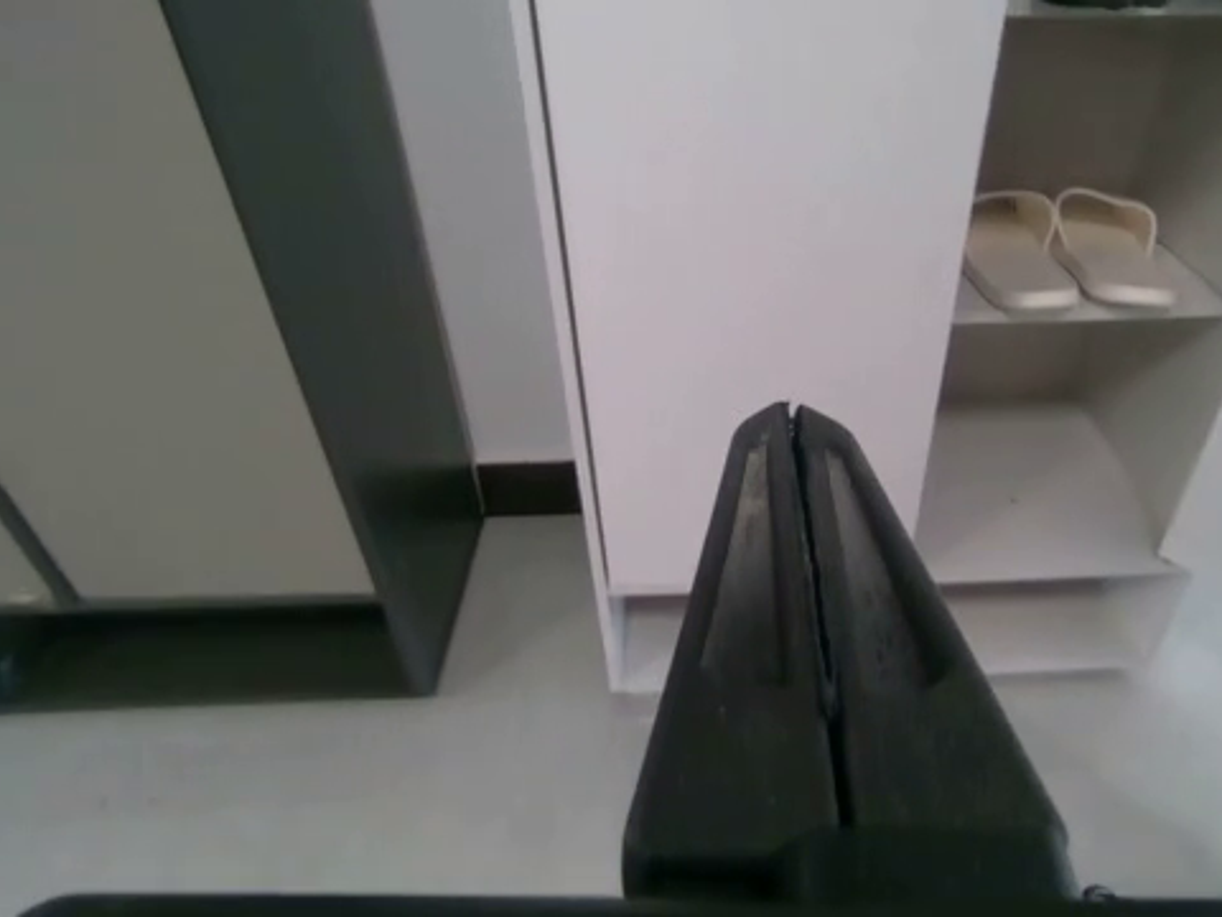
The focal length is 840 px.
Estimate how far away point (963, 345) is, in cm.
82.4
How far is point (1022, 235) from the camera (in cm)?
64.6
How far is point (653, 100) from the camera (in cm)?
42.9
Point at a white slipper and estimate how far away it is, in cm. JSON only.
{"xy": [1103, 225], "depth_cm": 65.3}
